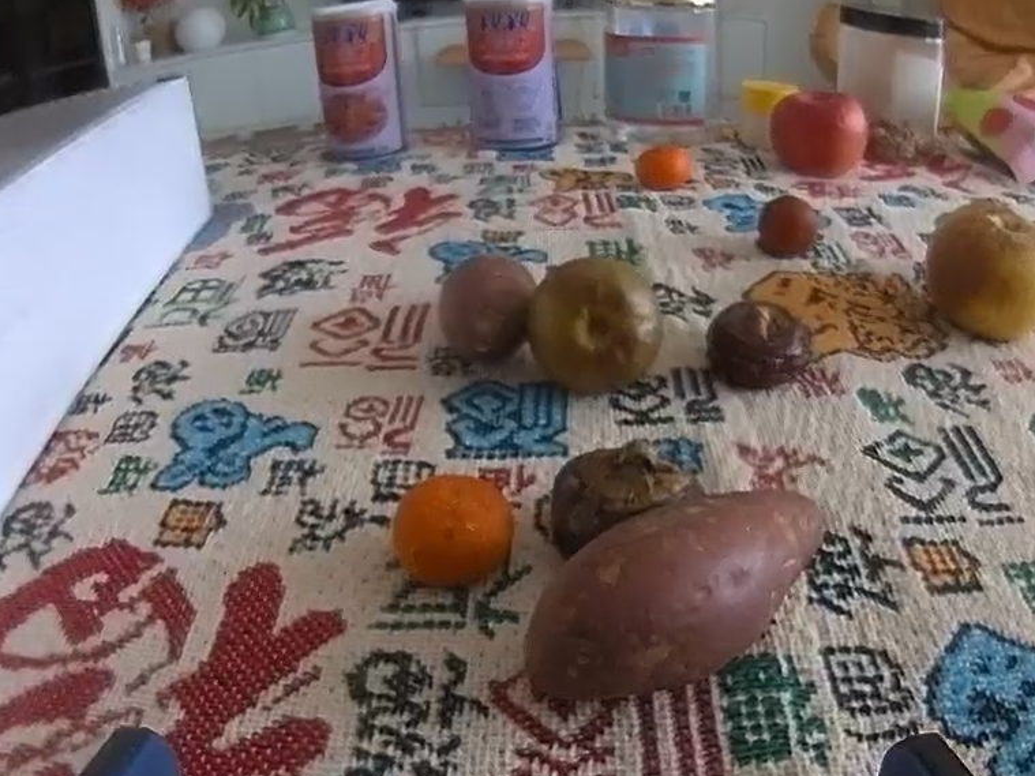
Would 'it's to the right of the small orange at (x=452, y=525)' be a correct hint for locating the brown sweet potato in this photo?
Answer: yes
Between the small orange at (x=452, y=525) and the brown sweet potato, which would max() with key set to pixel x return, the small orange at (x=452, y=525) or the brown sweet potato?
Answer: the brown sweet potato
